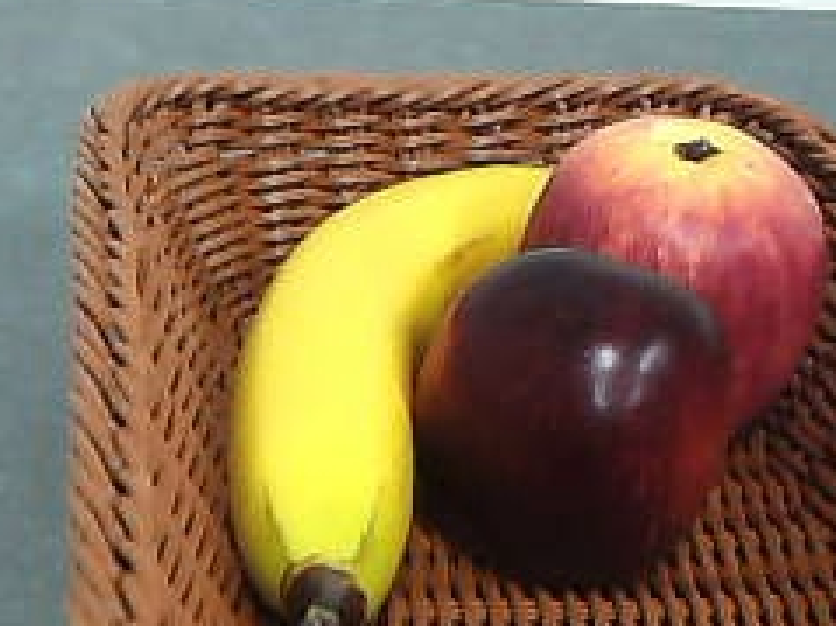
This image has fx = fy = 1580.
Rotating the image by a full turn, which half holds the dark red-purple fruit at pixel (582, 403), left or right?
Right
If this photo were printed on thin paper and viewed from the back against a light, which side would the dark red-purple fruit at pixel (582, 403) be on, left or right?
Left
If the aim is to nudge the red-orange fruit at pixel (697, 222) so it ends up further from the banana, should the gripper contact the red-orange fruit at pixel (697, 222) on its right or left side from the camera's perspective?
Left
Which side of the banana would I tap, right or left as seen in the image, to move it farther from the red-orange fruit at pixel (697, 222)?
Right
